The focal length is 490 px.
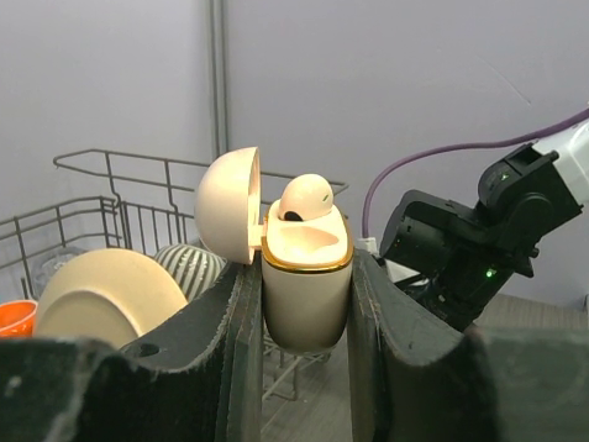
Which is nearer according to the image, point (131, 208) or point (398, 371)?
point (398, 371)

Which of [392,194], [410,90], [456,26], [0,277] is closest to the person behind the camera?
[0,277]

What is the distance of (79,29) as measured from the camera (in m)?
0.71

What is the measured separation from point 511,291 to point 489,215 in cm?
47.2

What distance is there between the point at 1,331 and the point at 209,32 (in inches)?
26.61

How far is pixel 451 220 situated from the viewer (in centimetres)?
42.4

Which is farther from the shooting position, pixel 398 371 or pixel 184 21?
pixel 184 21

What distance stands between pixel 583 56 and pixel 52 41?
0.76 meters

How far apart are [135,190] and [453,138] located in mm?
553

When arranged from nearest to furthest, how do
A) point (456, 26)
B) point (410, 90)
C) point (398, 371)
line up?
point (398, 371) < point (456, 26) < point (410, 90)

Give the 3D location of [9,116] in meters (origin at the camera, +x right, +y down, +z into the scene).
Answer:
(-0.378, -0.139, 0.651)

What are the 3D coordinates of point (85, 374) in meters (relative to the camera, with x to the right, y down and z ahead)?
(-0.015, 0.011, 0.037)

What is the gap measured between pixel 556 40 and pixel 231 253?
0.74m

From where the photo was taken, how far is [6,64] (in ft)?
2.08

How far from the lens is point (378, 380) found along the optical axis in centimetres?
7.1

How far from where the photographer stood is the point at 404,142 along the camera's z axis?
0.84m

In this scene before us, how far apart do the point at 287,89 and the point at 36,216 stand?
0.48 metres

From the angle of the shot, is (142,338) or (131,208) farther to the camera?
(131,208)

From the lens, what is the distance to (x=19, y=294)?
70.7 cm

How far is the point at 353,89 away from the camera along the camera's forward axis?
855 millimetres

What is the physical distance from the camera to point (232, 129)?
1014 millimetres

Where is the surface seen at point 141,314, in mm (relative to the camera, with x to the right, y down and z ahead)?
(-115, 70, 374)

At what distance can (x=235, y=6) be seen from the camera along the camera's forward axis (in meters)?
0.93
